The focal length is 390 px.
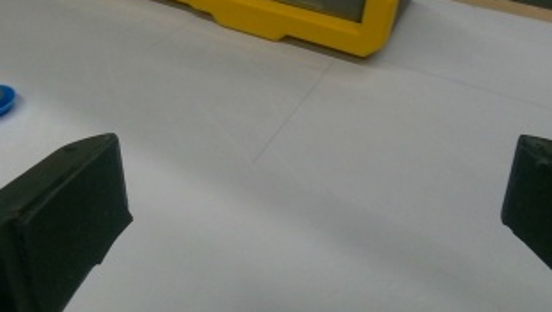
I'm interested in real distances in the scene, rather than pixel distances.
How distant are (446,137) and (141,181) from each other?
0.539 feet

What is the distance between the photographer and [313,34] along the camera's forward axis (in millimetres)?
262

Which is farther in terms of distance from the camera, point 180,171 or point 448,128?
point 448,128

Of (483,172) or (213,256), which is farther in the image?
(483,172)

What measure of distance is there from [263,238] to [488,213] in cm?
10.5

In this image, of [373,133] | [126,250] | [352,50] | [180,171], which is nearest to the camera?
[126,250]

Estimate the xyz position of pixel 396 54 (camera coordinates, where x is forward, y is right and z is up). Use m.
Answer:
(0.278, 0.089, 0.075)

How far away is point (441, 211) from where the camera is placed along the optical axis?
0.18 m

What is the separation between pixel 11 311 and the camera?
5.3 cm

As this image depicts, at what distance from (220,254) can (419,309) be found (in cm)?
7.9

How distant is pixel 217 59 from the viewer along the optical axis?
0.859 feet

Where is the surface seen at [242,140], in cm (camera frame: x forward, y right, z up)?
(20.6, -1.8, 0.8)

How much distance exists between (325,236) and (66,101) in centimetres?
16.6

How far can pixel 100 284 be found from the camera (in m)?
0.15

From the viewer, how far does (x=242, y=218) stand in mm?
170

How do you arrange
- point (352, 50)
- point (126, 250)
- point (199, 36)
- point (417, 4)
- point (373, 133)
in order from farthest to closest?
point (417, 4) > point (199, 36) > point (352, 50) > point (373, 133) > point (126, 250)

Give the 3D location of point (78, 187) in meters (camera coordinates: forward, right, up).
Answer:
(0.065, -0.033, -0.005)

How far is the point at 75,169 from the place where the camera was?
65mm

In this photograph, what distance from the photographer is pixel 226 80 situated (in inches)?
9.65

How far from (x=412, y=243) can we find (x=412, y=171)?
0.04m

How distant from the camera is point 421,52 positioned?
11.14 inches

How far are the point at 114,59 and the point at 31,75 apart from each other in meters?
0.05

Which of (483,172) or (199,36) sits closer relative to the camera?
(483,172)
